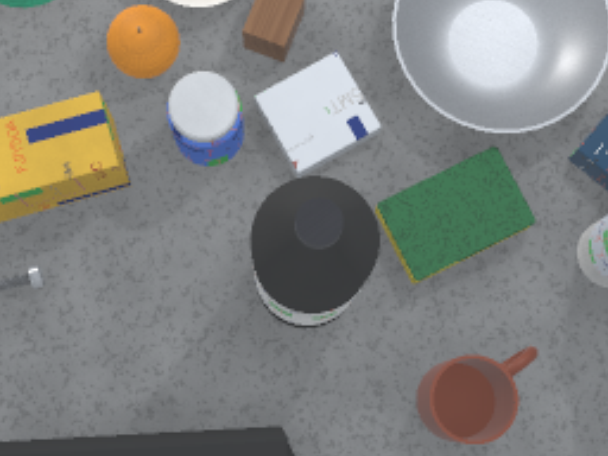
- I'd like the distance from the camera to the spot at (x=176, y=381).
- 41.3 in
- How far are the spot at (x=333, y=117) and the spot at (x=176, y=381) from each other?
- 10.4 in
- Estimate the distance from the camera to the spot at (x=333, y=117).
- 41.7 in
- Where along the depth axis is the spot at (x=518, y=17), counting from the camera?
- 43.3 in
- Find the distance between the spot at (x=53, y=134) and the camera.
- 38.8 in
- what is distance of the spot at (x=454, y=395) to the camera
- 41.3 in
